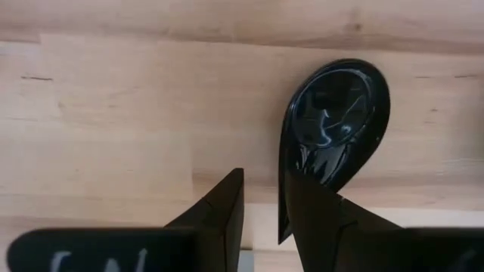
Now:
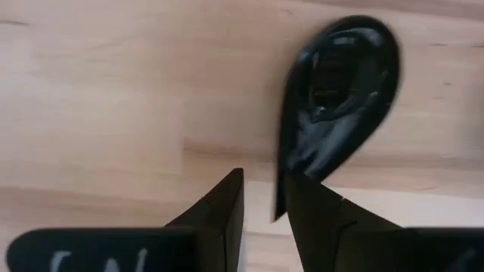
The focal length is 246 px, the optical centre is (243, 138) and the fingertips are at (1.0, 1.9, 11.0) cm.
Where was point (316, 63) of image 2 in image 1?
[310, 98]
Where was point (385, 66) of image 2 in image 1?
[374, 98]
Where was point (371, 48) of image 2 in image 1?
[360, 86]
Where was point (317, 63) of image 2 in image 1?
[310, 99]
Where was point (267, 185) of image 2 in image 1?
[272, 206]
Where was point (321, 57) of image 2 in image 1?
[315, 96]
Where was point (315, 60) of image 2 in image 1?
[309, 96]
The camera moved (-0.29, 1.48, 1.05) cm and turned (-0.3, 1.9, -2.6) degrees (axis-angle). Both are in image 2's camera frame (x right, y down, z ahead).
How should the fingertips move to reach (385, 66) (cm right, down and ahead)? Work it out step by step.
Same point in image 1: (374, 98)
Lens distortion: small
Corrected for the turn = (374, 98) rotated by (0.3, -1.9, 2.6) degrees = (365, 103)
Shift in y = 103 - 66 = 37 px
Pixels from centre = 103 - 138 = -35 px
Depth = (focal length · move down - pixels from centre · move ahead) / shift = (246 · 1.48 - (-35) · 1.05) / 37 = (364.08 - (-36.75)) / 37 = 400.83 / 37 = 10.8 cm
Right of the camera = (x - centre x) · depth / focal length = (385 - 243) · 10.8 / 246 = 6.2 cm
Down from the camera = (y - centre y) · depth / focal length = (66 - 138) · 10.8 / 246 = -3.2 cm
From the fingertips = (right, down, depth) - fingertips = (6.2, -3.2, 10.8) - (1.0, 1.9, 11.0) = (5.2, -5.1, -0.2) cm
Would the fingertips close on that exact spot? no
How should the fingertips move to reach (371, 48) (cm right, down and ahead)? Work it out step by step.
Same point in image 1: (360, 86)
Lens distortion: small
Corrected for the turn = (360, 86) rotated by (0.3, -1.9, 2.6) degrees = (352, 91)
Shift in y = 91 - 48 = 43 px
Pixels from centre = 91 - 138 = -47 px
Depth = (focal length · move down - pixels from centre · move ahead) / shift = (246 · 1.48 - (-47) · 1.05) / 43 = (364.08 - (-49.35)) / 43 = 413.43 / 43 = 9.6 cm
Right of the camera = (x - centre x) · depth / focal length = (371 - 243) · 9.6 / 246 = 5.0 cm
Down from the camera = (y - centre y) · depth / focal length = (48 - 138) · 9.6 / 246 = -3.5 cm
From the fingertips = (right, down, depth) - fingertips = (5.0, -3.5, 9.6) - (1.0, 1.9, 11.0) = (4.0, -5.4, -1.4) cm
Would the fingertips close on that exact spot? no
